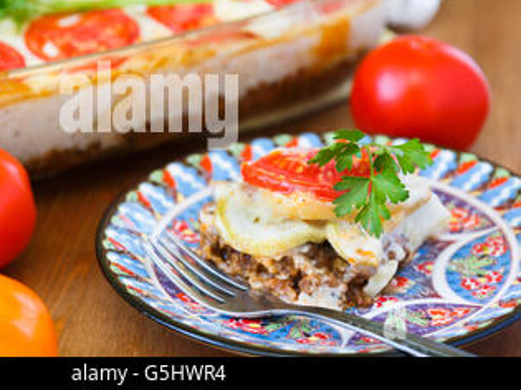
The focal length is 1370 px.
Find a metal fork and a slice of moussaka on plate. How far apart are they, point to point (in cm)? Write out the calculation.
Metal fork: at (248, 304), depth ≈ 61.9 cm
Slice of moussaka on plate: at (310, 232), depth ≈ 62.5 cm
Gap in the image plane ≈ 4.3 cm
Depth gap = 62.5 - 61.9 = 0.6 cm
Distance = sqrt(gap in the image plane^2 + depth gap^2) = sqrt(4.3^2 + 0.6^2) = 4.3 cm
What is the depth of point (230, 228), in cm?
63.8
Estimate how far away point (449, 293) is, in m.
0.63
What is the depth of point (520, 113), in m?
0.86
